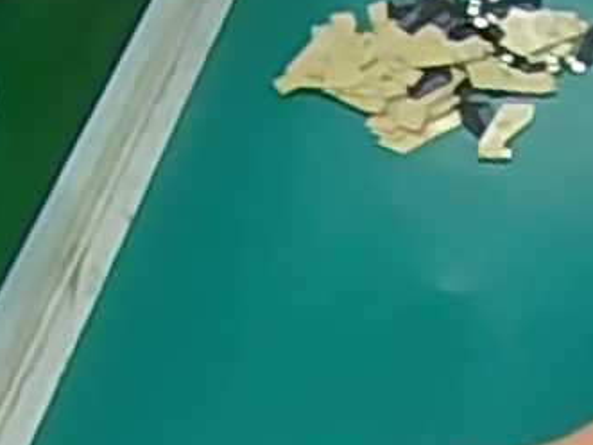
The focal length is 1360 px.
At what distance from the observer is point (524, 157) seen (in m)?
0.535

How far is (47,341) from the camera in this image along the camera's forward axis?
1.597 feet

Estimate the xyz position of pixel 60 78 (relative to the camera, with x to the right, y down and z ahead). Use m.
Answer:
(-0.101, -0.063, 0.597)

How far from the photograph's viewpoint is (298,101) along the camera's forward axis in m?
0.564

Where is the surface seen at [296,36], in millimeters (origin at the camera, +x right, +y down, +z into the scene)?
(0, -81, 595)

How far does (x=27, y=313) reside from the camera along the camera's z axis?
0.497 metres

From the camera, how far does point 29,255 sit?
1.699 ft

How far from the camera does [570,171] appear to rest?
1.736 feet

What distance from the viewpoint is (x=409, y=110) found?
1.823 feet

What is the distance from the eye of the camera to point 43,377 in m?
0.477

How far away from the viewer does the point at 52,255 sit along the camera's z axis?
20.30 inches
